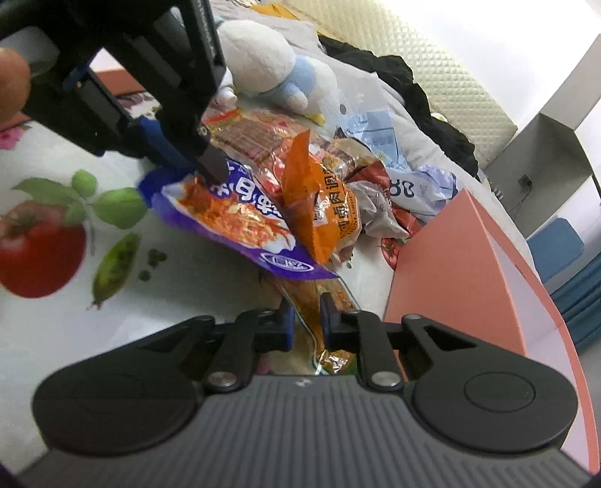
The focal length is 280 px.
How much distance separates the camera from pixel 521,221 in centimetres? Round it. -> 158
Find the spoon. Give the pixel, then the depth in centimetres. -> Spoon not visible.
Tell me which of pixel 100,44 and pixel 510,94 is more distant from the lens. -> pixel 510,94
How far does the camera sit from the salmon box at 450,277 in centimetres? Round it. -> 19
